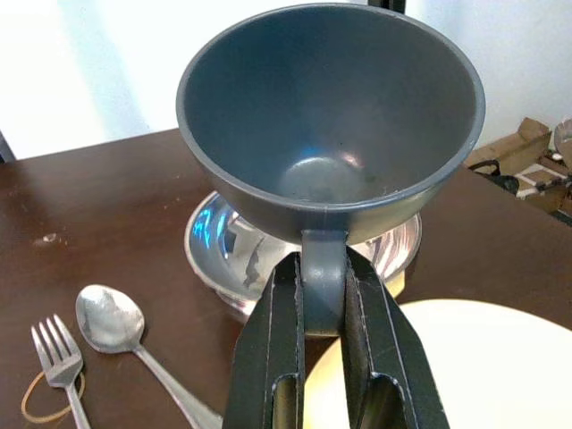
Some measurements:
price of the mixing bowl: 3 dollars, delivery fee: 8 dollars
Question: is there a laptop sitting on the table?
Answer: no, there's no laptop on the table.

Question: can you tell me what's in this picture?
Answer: a gripper is holding a grey bowl-shaped object above a shiny metal bowl on a dark brown table, with a fork, a spoon, a thin loop and a pale round item nearby.

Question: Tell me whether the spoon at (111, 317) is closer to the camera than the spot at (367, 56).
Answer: Nope.

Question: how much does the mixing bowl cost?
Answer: 3 dollars

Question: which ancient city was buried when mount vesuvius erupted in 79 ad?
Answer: pompeii was buried by the eruption of mount vesuvius.

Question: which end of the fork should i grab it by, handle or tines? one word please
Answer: handle

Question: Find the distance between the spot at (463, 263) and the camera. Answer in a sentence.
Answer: The spot at (463, 263) appears at a camera distance of 30.1 cm.

